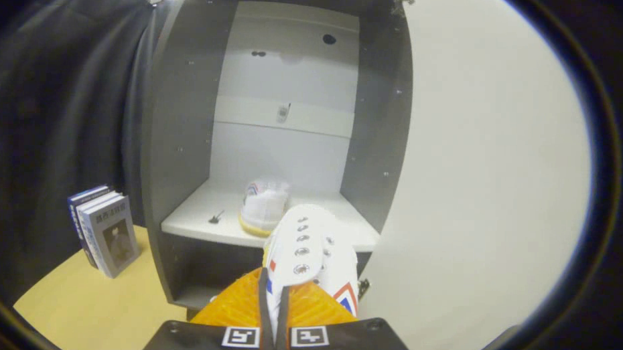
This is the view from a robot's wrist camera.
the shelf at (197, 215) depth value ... 30.0 cm
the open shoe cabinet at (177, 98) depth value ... 25.4 cm
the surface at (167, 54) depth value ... 18.8 cm
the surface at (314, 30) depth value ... 47.4 cm
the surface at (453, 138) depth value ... 21.1 cm
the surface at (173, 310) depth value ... 34.7 cm
